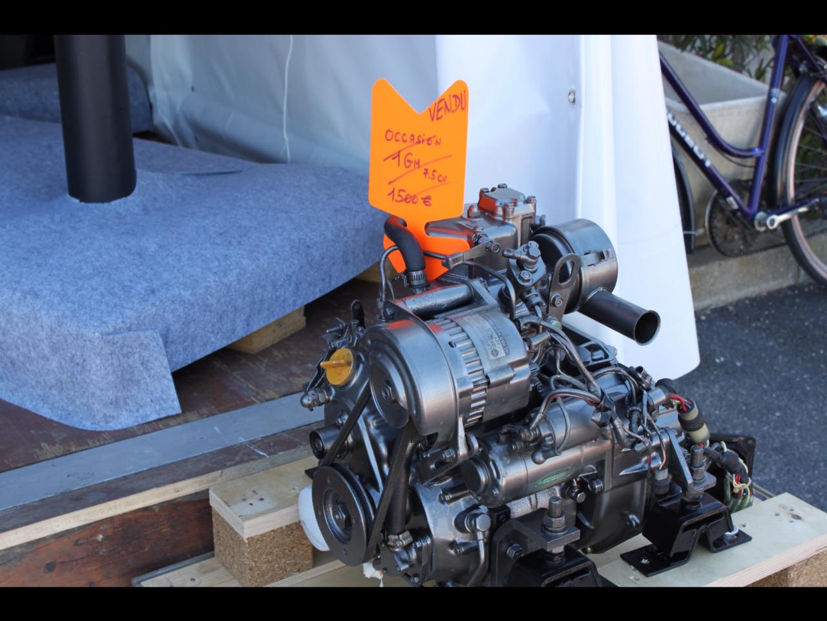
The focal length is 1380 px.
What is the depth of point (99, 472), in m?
1.834
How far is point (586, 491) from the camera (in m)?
1.634
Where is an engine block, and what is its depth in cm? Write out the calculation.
Pixel: (510, 419)
Endpoints: (327, 349), (744, 505)
Size in the image = √((744 - 327)² + (505 - 349)²) = 445 px
Real size ≈ 51.1 cm
Depth = focal length · real size / size in the image = 1380 · 51.1 / 445 = 158.5 cm
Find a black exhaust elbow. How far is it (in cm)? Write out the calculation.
Pixel: (622, 316)
Endpoints: (586, 301), (656, 332)
Size in the image = √((656 - 586)² + (332 - 301)²) = 77 px
Real size ≈ 9.1 cm
Depth = focal length · real size / size in the image = 1380 · 9.1 / 77 = 163.1 cm
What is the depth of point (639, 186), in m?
2.211
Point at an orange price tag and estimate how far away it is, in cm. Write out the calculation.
Pixel: (419, 164)
Endpoints: (384, 79), (429, 278)
Size in the image = √((429 - 384)² + (278 - 79)²) = 204 px
Real size ≈ 24.4 cm
Depth = focal length · real size / size in the image = 1380 · 24.4 / 204 = 165.1 cm
